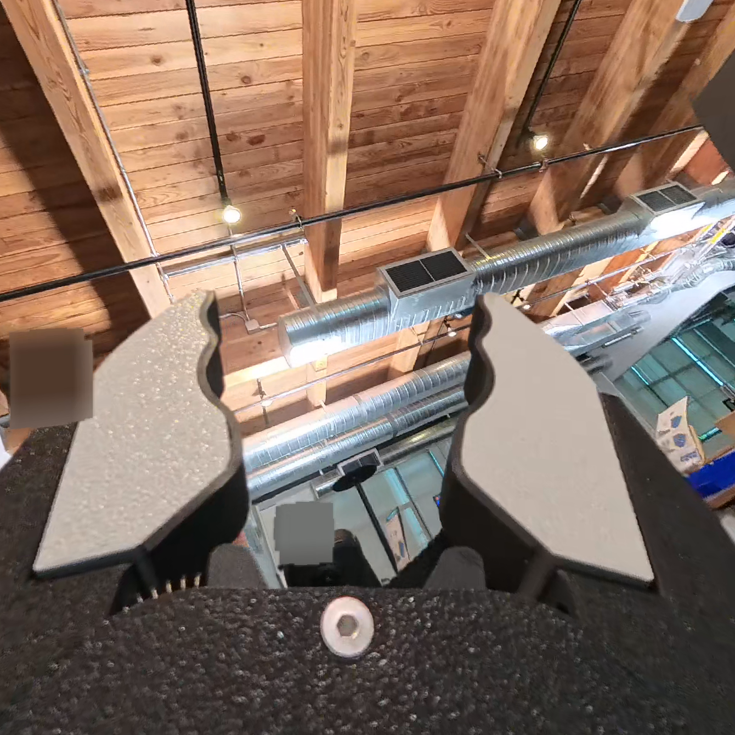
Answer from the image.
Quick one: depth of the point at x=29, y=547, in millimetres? About 62 mm from the camera.
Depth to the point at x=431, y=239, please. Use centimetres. About 411.3 cm.
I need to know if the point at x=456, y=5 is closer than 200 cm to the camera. No
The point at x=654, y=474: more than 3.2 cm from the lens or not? Yes
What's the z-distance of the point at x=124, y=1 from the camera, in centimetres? 170.6 cm or so.
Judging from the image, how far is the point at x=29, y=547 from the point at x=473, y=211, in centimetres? The distance is about 385.0 cm.
